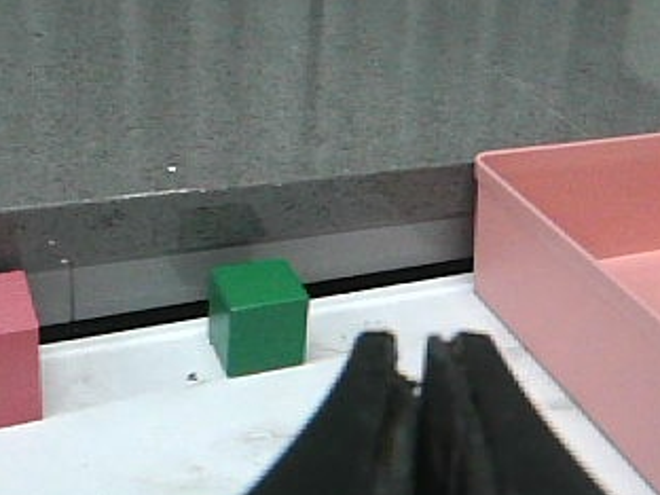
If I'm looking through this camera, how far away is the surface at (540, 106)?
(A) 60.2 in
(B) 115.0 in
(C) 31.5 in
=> C
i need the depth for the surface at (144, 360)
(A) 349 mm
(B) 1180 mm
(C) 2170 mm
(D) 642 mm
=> D
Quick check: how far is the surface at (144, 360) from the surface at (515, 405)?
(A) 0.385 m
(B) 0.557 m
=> B
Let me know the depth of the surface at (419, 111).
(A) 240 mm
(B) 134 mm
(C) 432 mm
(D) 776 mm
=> D
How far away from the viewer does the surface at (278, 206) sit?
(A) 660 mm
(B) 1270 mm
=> A
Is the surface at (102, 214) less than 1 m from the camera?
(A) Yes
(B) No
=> A
